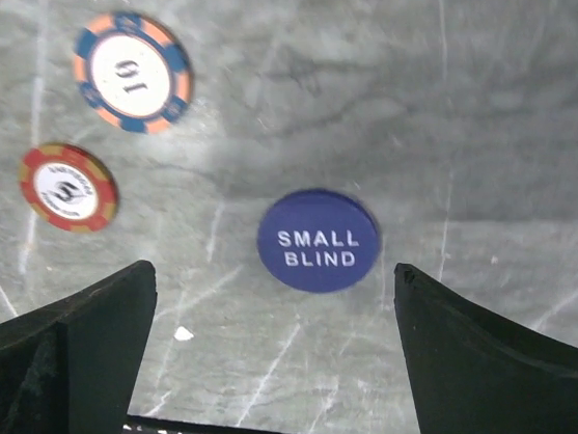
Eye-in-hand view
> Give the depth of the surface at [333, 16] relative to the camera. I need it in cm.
13.5
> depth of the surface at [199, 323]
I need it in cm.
21.5
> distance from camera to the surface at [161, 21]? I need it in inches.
5.6
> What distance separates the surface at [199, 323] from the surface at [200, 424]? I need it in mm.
84
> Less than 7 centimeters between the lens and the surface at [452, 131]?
no
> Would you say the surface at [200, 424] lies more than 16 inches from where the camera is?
no
